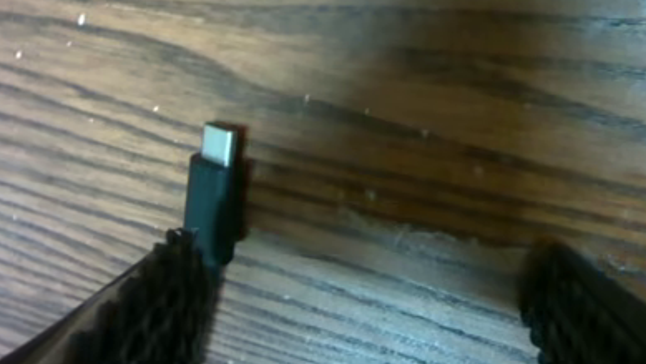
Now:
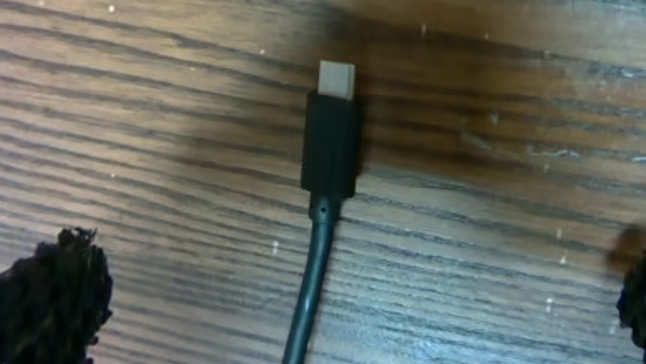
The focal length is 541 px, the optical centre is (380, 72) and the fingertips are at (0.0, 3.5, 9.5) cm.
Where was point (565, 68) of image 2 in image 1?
[442, 150]
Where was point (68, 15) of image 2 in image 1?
out of view
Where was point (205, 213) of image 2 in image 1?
[98, 263]
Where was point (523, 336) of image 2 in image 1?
out of view
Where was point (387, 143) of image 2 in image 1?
[270, 210]
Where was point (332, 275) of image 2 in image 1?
[215, 335]
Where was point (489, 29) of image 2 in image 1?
[369, 103]
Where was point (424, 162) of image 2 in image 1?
[304, 231]
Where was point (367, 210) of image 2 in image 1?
[249, 274]
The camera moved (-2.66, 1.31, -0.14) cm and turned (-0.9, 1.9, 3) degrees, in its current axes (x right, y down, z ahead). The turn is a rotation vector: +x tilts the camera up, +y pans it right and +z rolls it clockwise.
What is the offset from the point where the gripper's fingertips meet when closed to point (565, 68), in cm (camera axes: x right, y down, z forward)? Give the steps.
Same point in image 1: (442, 150)
Lens distortion: small
Without the rotation = (442, 150) rotated by (0.9, -1.9, -3) degrees = (428, 138)
Disparity in x = 428 - 565 = -137 px
Pixels from centre = 428 - 380 = 48 px
Depth = (focal length * move right - pixels from centre * move ahead) / disparity = (541 * (-2.66) - 48 * (-0.14)) / (-137) = (-1439.06 - (-6.72)) / (-137) = -1432.34 / (-137) = 10.5 cm
Right of the camera = (x - centre x) * depth / focal length = (565 - 380) * 10.5 / 541 = 3.6 cm
Down from the camera = (y - centre y) * depth / focal length = (68 - 72) * 10.5 / 541 = -0.1 cm
Offset = (right, down, depth) - fingertips = (3.6, -0.1, 10.5) - (0.0, 3.5, 9.5) = (3.6, -3.6, 1.0) cm
Is that point where the fingertips would close? no
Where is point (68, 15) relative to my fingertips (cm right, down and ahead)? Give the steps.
Same point in image 1: out of view, so can't triangulate
Estimated depth ≈ 12.4 cm
Right of the camera = (x - centre x) * depth / focal length = (68 - 380) * 12.4 / 541 = -7.2 cm
Down from the camera = (y - centre y) * depth / focal length = (15 - 72) * 12.4 / 541 = -1.3 cm
Offset = (right, down, depth) - fingertips = (-7.2, -1.3, 12.4) - (0.0, 3.5, 9.5) = (-7.2, -4.8, 2.9) cm
Is that point where the fingertips would close? no
